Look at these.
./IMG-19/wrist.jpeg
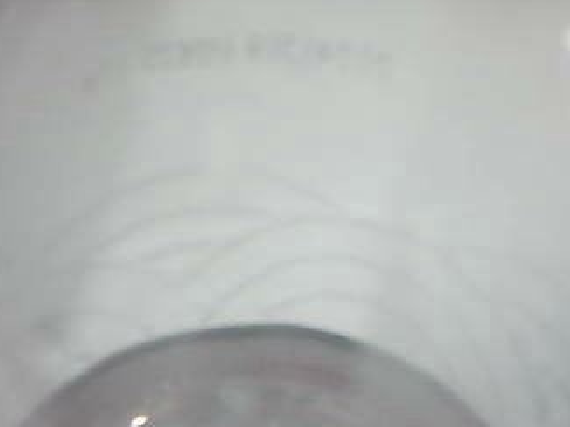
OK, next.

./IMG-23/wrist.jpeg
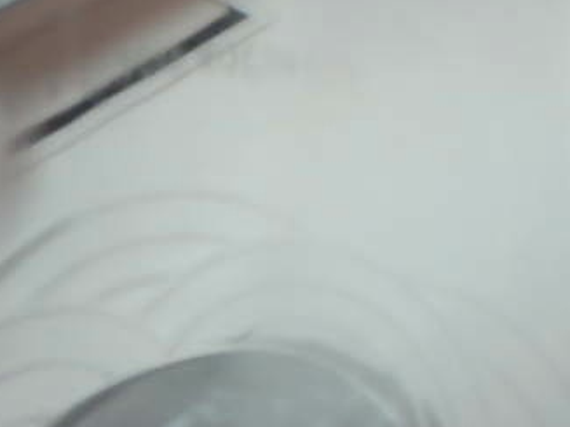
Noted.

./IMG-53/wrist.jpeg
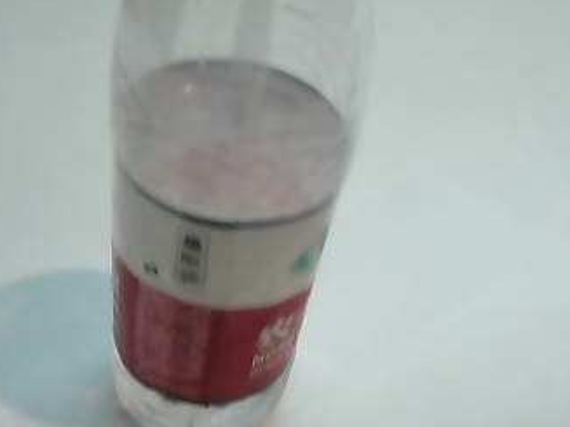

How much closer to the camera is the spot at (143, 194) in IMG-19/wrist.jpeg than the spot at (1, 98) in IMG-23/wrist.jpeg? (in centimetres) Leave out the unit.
8.3
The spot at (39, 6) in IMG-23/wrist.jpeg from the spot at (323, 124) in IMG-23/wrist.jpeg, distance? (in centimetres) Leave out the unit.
21.7
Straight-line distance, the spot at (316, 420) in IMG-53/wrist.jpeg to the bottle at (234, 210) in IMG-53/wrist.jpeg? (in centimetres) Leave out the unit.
13.8
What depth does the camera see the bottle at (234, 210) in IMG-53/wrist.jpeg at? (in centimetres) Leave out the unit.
18.6
